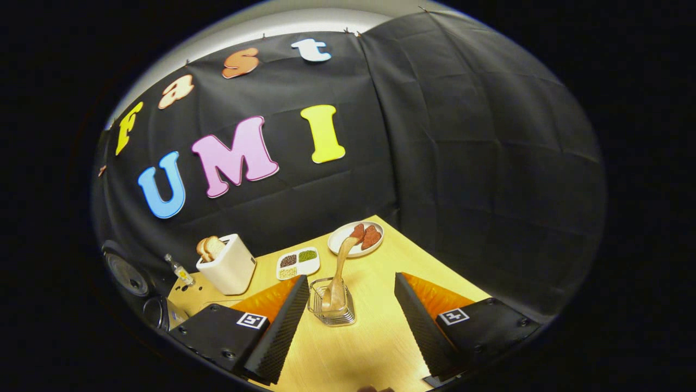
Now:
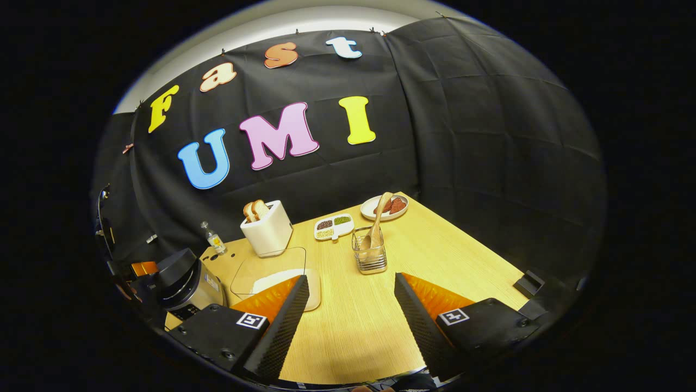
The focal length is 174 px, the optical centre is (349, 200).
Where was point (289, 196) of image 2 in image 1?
[250, 227]
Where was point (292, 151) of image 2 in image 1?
[249, 175]
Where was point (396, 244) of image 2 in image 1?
[368, 289]
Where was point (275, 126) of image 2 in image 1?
[229, 147]
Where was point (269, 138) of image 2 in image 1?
[223, 160]
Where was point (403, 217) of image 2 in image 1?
[377, 251]
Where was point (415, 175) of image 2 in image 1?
[392, 192]
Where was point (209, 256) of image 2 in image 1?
[180, 287]
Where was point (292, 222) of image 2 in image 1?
[255, 255]
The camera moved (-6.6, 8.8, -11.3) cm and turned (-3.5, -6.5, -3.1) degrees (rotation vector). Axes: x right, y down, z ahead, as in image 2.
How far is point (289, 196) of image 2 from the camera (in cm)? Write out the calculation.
Match in image 1: (250, 227)
Lens distortion: too large to triangulate
Depth by eye ≈ 86.4 cm
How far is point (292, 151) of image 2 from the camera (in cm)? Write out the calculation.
Match in image 1: (249, 175)
Lens distortion: too large to triangulate
Depth by eye ≈ 80.5 cm
